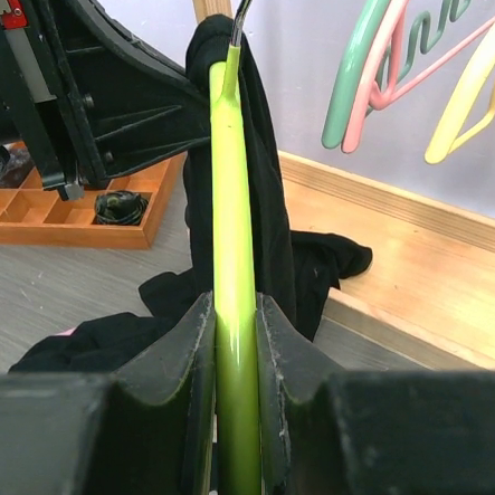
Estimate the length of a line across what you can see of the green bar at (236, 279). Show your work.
Physical size: about 1.1 cm
Endpoints: (214, 280), (254, 279)
Size in the image = sqrt((254 - 214)^2 + (280 - 279)^2) = 40 px
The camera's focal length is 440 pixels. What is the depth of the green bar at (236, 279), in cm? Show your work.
Distance = focal length * physical size / size in the image = 440 * 1.1 / 40 = 12.1 cm
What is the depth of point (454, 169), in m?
0.678
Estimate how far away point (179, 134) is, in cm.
22.6
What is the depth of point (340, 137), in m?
0.239
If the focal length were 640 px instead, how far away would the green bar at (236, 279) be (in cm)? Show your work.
Distance = focal length * physical size / size in the image = 640 * 1.1 / 40 = 17.6 cm
